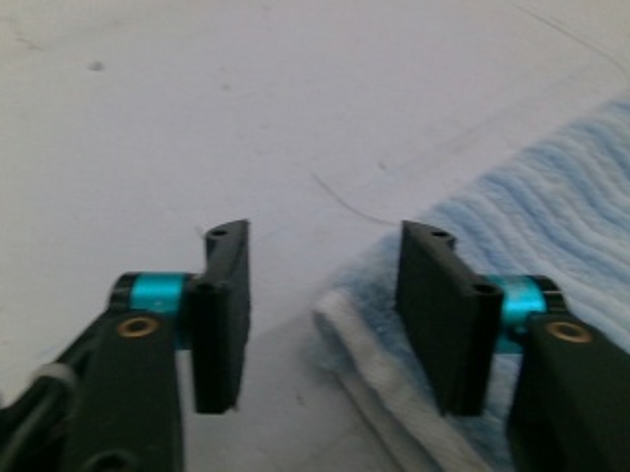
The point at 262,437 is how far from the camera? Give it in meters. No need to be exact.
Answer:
Its depth is about 0.10 meters.
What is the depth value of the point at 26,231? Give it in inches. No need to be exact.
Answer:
It's 5 inches away.
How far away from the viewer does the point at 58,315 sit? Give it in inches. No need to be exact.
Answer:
About 4 inches.
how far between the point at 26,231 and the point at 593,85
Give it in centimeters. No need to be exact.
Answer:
Roughly 22 centimeters.
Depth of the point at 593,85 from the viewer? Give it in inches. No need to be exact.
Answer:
Looks like 7 inches.
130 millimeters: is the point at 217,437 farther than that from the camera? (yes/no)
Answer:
No.
